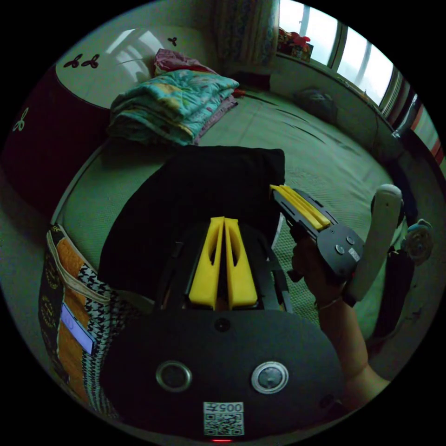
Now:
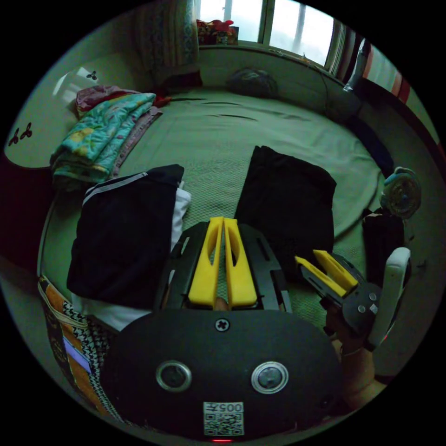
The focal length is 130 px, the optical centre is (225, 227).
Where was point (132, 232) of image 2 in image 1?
[245, 209]
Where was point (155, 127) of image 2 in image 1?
[233, 114]
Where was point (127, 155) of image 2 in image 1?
[207, 131]
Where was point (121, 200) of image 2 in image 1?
[235, 171]
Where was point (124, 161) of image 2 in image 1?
[203, 135]
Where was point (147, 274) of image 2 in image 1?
hidden
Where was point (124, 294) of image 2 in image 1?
hidden
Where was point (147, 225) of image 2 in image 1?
[262, 207]
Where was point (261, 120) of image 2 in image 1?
[327, 143]
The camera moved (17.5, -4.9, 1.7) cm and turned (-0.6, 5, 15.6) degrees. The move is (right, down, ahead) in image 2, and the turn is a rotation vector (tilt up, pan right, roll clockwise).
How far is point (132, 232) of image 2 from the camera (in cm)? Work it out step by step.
Same point in image 1: (245, 209)
Lens distortion: too large to triangulate
Estimated depth ≈ 20.4 cm
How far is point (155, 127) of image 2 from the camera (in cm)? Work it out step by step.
Same point in image 1: (233, 114)
Lens distortion: too large to triangulate
Estimated depth ≈ 43.6 cm
